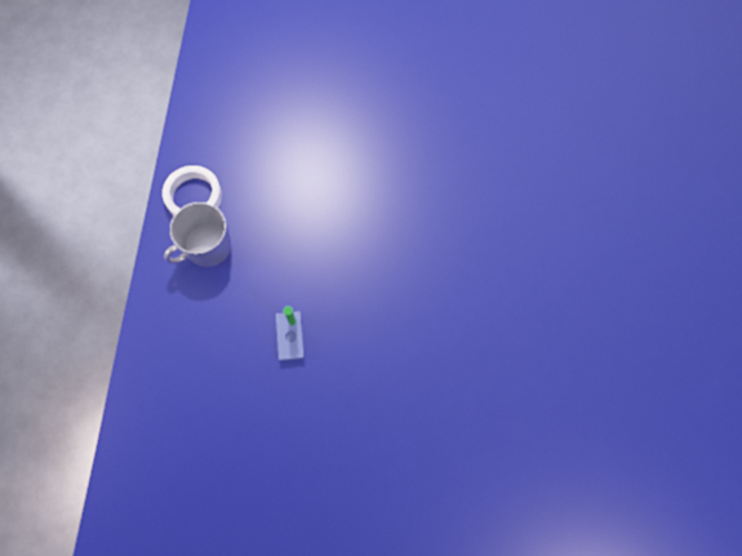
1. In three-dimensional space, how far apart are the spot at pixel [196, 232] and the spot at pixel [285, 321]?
23.2 cm
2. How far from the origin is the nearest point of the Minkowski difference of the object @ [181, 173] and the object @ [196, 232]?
0.7 cm
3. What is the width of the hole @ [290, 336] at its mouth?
2.0 cm
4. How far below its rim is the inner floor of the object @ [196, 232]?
7.2 cm
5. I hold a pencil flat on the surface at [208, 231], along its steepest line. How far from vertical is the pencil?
88°
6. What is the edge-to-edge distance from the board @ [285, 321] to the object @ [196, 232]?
13.7 cm
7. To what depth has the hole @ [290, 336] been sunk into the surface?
0.7 cm
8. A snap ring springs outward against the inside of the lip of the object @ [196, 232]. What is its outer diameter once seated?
8.7 cm
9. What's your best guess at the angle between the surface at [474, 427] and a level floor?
0°
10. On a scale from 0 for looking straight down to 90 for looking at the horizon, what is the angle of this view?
20°
